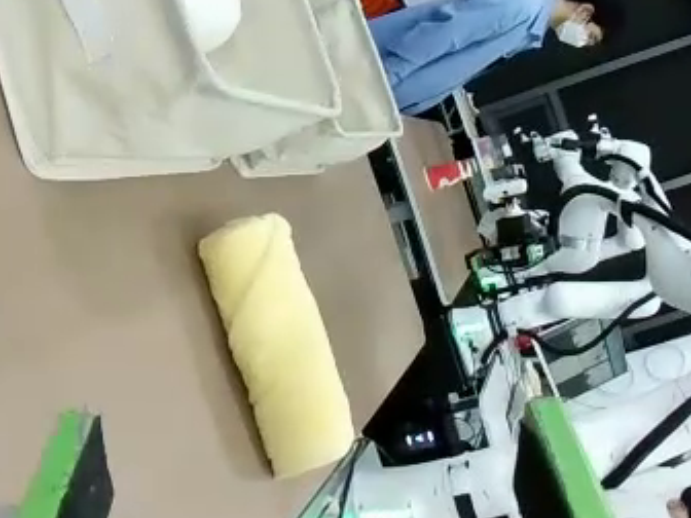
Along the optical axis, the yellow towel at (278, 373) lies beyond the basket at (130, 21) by 185 millimetres.
